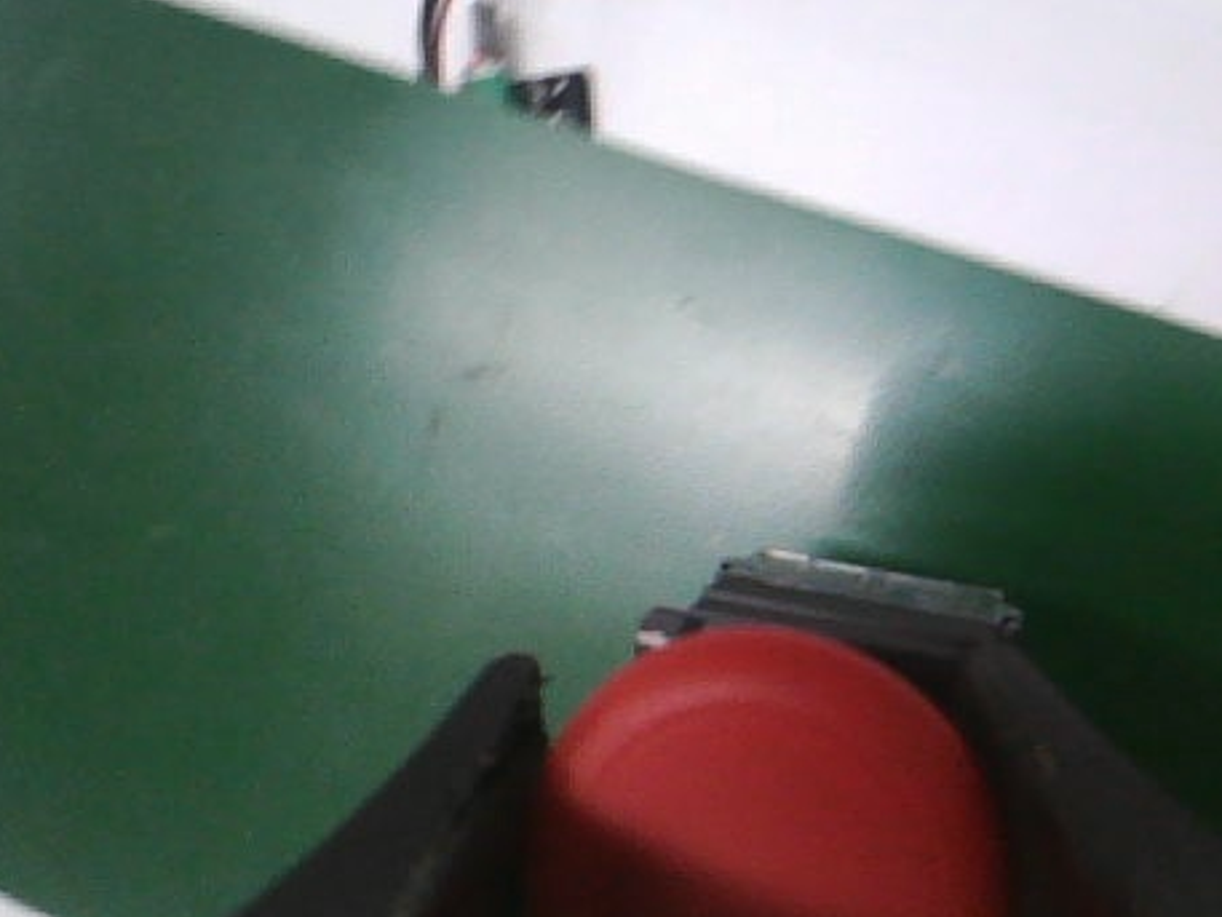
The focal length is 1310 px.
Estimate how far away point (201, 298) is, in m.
0.223
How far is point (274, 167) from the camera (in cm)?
22.1
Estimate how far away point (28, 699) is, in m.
0.224
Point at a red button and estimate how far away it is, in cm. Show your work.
Pixel: (771, 864)
Opposite edges: (533, 847), (1001, 847)
Size in the image = 1001 - 533 = 468 px
True size: about 3.3 cm
Depth = focal length * true size / size in the image = 1310 * 3.3 / 468 = 9.2 cm
